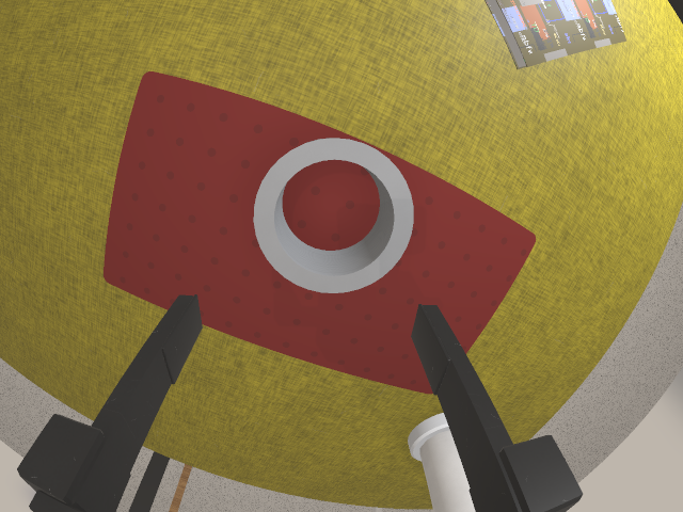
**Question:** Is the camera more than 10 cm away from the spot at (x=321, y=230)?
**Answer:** Yes.

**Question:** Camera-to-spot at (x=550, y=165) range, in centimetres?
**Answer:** 24

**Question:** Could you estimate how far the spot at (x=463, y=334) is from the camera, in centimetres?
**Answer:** 30

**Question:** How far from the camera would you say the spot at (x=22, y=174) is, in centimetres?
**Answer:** 20

